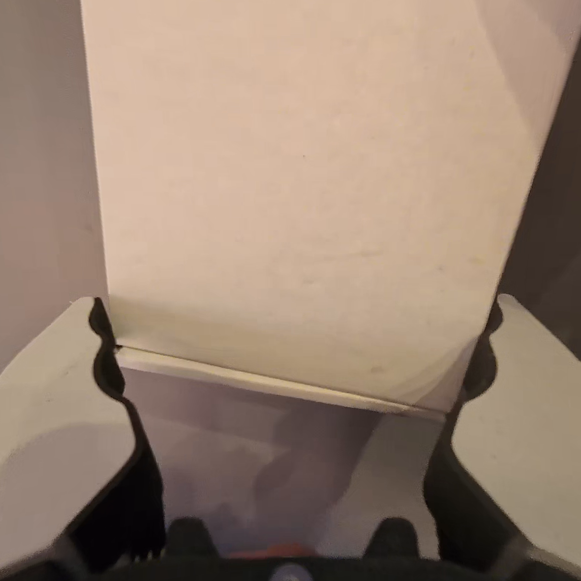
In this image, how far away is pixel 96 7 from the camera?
9.2 cm

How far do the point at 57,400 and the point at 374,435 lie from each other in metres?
0.159

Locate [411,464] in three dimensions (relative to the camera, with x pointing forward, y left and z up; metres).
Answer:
(0.206, -0.065, -0.094)

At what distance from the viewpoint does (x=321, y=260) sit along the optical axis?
4.05 inches

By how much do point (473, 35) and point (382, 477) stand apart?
0.653 ft

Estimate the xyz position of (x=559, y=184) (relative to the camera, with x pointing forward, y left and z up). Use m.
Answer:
(0.157, -0.105, 0.041)

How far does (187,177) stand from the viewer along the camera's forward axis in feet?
0.330

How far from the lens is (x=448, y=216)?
0.096 metres

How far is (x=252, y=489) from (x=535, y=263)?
17.9cm

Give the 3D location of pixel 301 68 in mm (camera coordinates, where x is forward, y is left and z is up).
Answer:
(89, -2, 47)

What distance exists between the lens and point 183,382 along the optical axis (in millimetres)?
187

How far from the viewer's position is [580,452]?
6.8 cm

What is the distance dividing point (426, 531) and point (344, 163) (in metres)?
0.224

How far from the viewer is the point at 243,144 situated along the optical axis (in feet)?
0.315

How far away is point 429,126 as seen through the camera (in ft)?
0.295

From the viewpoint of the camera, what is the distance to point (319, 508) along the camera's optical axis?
21.6cm
